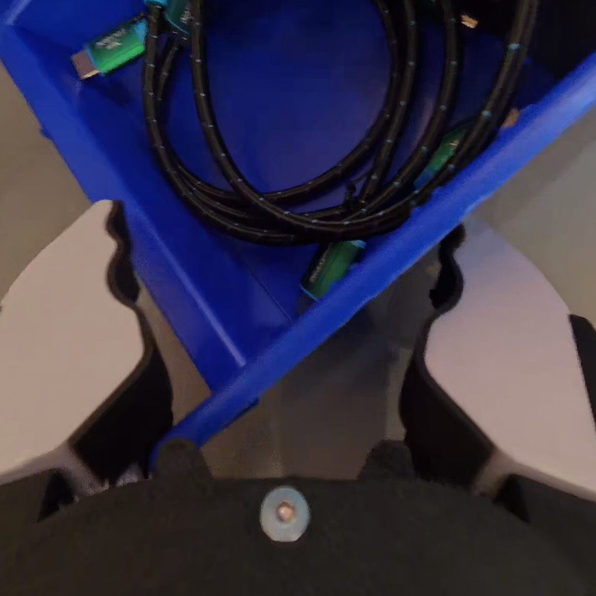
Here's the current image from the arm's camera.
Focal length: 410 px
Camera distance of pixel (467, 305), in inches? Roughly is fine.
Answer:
3 inches
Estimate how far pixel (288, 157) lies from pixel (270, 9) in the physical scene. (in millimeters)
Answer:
75 millimeters
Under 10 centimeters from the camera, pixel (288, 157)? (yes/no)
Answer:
no
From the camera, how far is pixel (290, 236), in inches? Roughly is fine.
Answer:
6 inches
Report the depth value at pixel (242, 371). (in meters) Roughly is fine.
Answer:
0.10 meters
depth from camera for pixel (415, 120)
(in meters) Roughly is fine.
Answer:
0.15 meters
